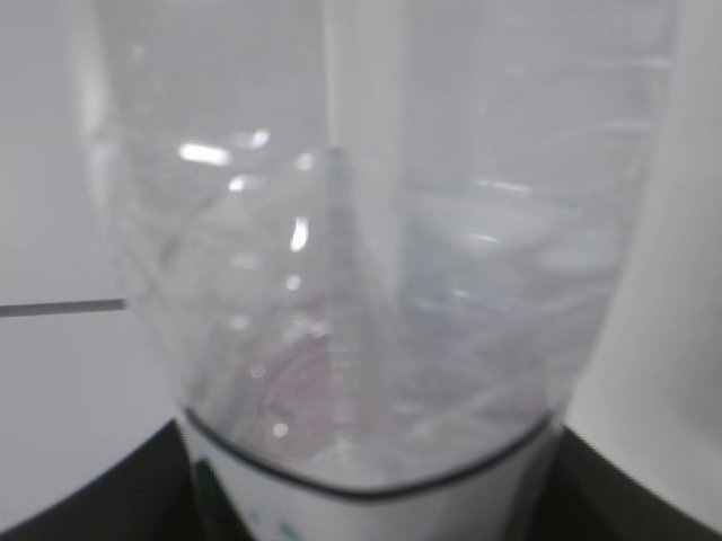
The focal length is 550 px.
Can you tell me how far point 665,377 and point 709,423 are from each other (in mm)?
29

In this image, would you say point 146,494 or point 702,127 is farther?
point 702,127

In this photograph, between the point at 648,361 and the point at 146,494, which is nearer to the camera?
the point at 146,494

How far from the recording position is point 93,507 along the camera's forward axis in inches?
2.74

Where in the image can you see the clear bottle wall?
(372, 258)

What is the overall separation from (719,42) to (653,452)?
0.593 feet

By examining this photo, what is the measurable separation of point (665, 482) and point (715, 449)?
43 mm

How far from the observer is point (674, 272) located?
24.1 centimetres

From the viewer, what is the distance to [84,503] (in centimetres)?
7.0

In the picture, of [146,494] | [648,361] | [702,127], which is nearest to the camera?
[146,494]

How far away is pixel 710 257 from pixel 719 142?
4.4 centimetres

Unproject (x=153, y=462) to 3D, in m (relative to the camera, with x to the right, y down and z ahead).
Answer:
(-0.030, 0.031, 0.082)

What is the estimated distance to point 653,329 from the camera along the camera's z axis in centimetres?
25.8

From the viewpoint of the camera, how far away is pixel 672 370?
0.807 feet

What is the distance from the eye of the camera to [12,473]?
14.77 inches

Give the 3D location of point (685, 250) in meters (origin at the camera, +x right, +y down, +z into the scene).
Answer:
(0.135, -0.001, 0.234)

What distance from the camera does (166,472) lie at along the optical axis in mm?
81

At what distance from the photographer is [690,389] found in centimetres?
23.5
